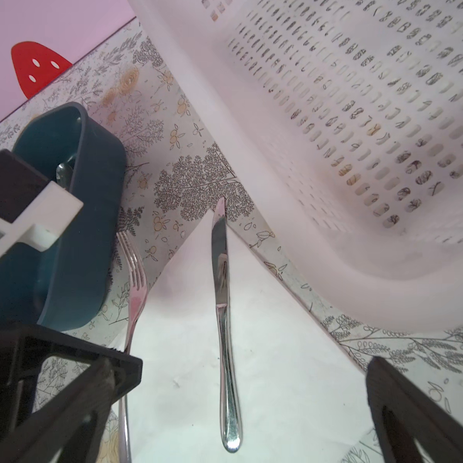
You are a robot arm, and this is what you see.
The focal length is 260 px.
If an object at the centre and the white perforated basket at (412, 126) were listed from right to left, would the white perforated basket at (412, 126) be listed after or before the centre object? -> Before.
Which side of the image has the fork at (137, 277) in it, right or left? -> Left.
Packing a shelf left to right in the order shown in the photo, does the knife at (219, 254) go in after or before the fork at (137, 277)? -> After.
